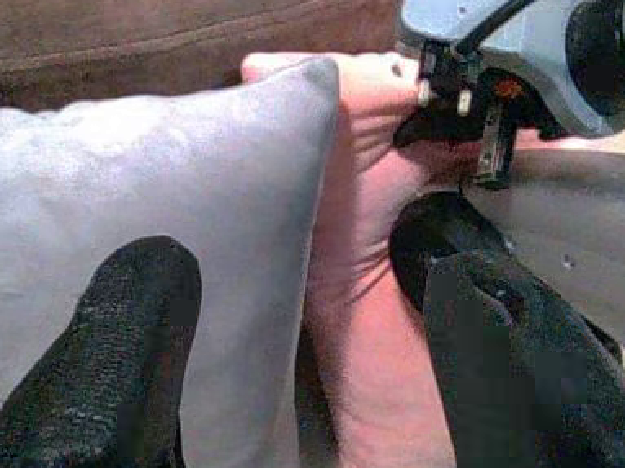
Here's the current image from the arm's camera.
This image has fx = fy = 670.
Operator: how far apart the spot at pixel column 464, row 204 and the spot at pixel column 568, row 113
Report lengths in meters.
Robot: Approximately 0.105 meters.
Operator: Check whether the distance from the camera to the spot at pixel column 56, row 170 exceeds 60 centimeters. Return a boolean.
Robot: false
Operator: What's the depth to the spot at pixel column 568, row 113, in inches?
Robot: 11.1 inches, roughly.
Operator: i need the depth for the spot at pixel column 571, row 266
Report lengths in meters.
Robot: It's 0.320 meters away.
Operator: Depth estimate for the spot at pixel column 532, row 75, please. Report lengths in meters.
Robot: Roughly 0.275 meters.
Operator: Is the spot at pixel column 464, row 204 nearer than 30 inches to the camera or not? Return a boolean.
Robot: true
